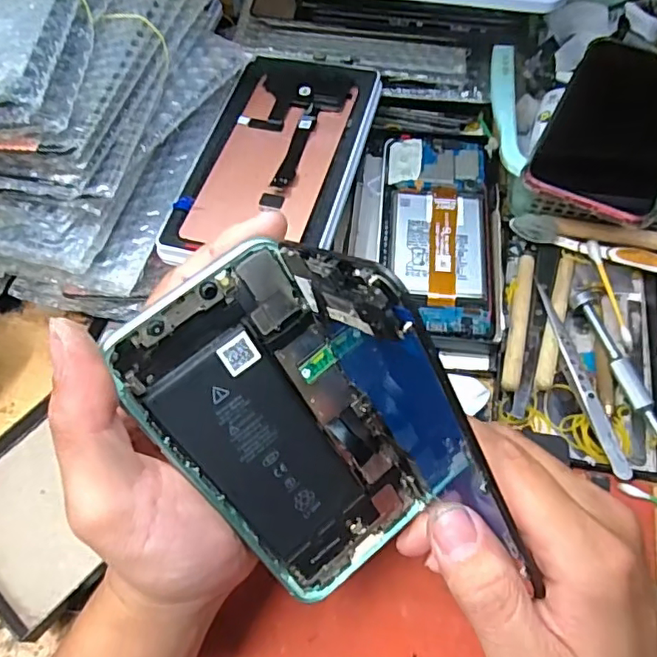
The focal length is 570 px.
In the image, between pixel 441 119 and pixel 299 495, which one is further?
pixel 441 119

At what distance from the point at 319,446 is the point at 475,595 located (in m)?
0.079

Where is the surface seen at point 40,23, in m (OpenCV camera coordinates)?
(-0.135, -0.143, 0.267)

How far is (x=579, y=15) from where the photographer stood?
0.424m

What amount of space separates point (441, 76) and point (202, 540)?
0.353 metres

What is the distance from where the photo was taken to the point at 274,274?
20.1 cm

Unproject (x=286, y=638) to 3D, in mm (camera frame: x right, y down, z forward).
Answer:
(-21, 158, 290)

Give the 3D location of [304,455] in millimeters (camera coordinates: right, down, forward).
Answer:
(-10, 51, 229)

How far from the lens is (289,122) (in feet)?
1.237

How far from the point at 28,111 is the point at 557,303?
314 mm

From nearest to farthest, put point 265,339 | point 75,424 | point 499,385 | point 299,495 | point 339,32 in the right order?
point 75,424 < point 265,339 < point 299,495 < point 499,385 < point 339,32

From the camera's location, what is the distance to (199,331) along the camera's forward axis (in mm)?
198

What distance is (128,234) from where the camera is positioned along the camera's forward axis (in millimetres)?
335

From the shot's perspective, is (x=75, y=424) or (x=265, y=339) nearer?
(x=75, y=424)

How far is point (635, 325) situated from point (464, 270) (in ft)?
0.385

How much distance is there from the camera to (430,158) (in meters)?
0.408

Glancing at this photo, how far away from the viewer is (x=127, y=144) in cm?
30.7

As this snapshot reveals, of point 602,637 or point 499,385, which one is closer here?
point 602,637

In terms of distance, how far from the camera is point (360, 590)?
29.9cm

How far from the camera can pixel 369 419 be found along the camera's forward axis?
0.237 metres

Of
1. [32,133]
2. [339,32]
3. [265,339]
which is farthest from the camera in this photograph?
[339,32]

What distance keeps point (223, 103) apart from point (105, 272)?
0.144 m

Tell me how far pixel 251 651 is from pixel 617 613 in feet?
0.597
